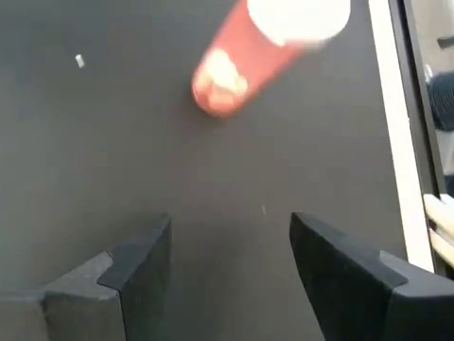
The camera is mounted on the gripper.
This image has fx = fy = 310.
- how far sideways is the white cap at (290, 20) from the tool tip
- Should be 0.5 in to the right.
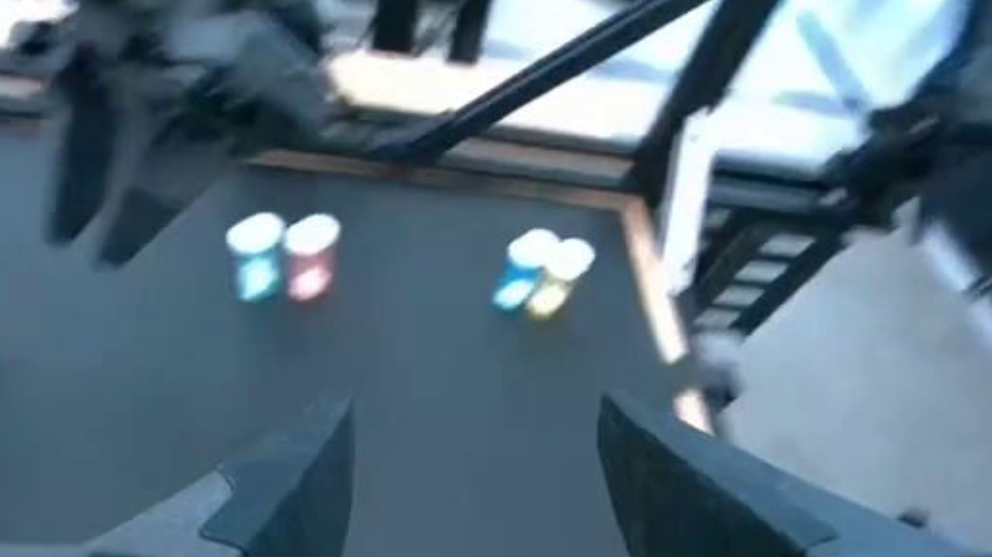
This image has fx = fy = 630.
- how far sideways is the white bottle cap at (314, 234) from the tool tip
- Should be 3.2 in to the left.
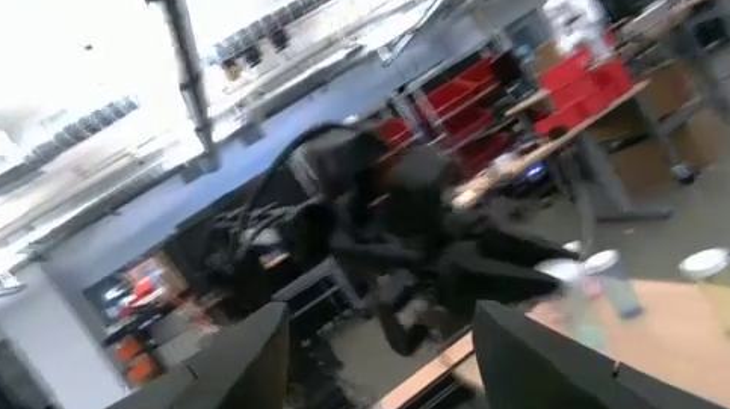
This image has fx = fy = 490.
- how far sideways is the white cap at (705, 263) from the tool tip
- Should be 10.2 in to the right.
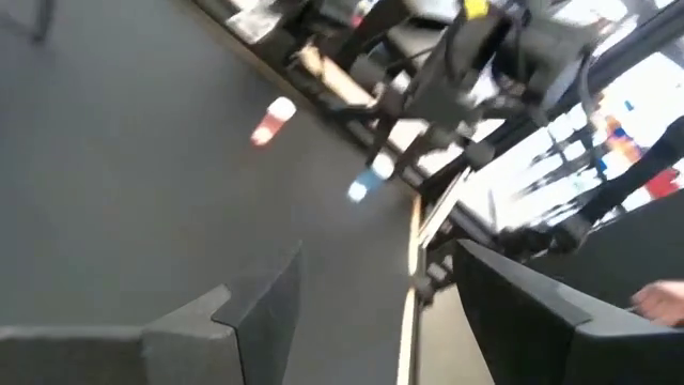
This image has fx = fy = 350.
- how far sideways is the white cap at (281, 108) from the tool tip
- Should be 3.5 in to the left.
